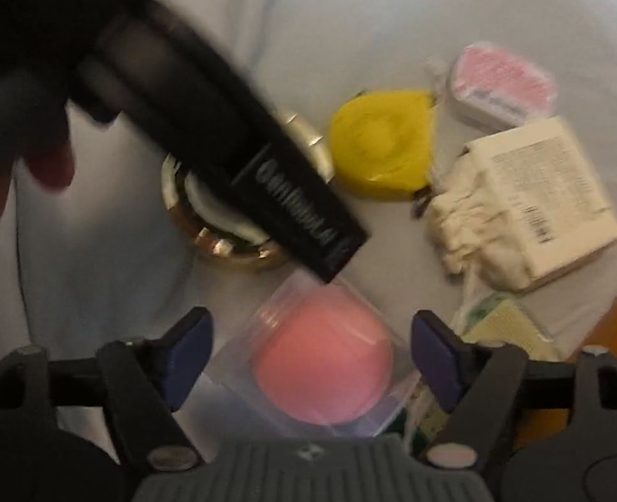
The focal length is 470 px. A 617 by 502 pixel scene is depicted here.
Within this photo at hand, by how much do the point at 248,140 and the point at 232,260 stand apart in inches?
4.33

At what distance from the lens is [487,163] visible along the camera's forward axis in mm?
200

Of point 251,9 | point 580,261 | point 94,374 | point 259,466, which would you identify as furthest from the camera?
point 251,9

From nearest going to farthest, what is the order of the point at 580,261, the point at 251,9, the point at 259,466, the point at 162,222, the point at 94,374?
the point at 259,466, the point at 94,374, the point at 580,261, the point at 162,222, the point at 251,9

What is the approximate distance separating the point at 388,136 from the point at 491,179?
54 millimetres

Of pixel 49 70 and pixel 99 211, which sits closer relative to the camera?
pixel 49 70

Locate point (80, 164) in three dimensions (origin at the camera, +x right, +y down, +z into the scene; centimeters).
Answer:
(-12.2, -4.4, 23.2)

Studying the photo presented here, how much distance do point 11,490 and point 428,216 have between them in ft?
0.611

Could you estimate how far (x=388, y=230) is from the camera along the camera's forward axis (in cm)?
22.1

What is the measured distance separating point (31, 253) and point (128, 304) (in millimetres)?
64

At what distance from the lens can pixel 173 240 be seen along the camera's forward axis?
0.220m

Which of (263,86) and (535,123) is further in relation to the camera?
(263,86)

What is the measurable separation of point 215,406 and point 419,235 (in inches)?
4.67

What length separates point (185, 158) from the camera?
90mm

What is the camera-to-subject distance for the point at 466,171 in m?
0.201

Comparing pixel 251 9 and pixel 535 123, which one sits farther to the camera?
pixel 251 9

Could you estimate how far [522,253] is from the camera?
18.7cm

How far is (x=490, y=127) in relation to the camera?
234 mm

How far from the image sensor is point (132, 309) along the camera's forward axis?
0.688 feet

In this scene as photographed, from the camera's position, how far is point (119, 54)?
0.074 metres

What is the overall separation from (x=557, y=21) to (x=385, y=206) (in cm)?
19.5

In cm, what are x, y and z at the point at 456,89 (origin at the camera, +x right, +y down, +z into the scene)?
(7.7, -8.3, 23.0)

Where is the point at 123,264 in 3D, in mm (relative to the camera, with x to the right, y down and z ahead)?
(-88, 8, 216)
